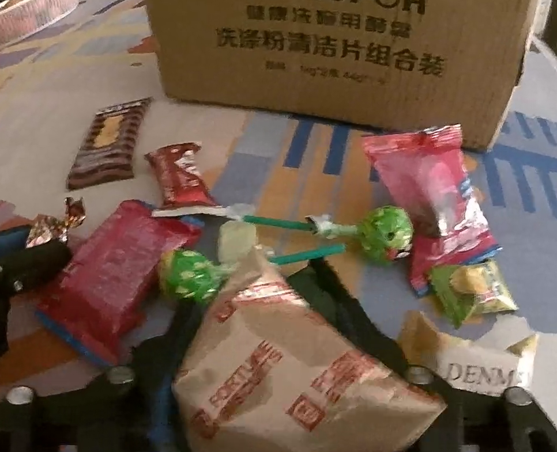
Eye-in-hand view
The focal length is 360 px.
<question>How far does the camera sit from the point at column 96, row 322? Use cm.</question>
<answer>13.1 cm</answer>
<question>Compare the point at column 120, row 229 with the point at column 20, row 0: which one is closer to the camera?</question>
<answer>The point at column 120, row 229</answer>
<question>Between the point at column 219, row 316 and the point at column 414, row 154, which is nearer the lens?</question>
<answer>The point at column 219, row 316</answer>
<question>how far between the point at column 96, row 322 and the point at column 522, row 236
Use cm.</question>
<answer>21.5 cm</answer>
